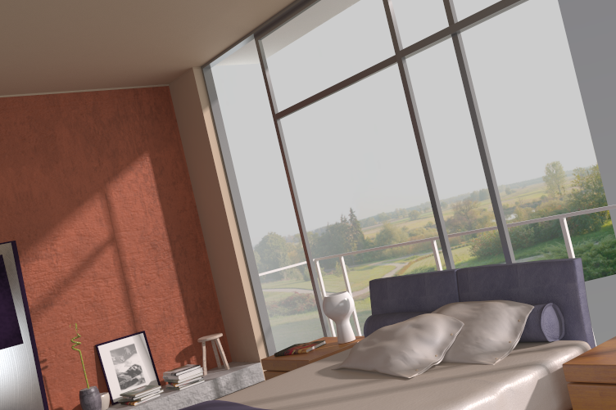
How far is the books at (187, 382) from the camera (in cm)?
658.4
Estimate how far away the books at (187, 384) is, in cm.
660.0
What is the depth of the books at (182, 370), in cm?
660.8
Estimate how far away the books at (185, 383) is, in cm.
660.5
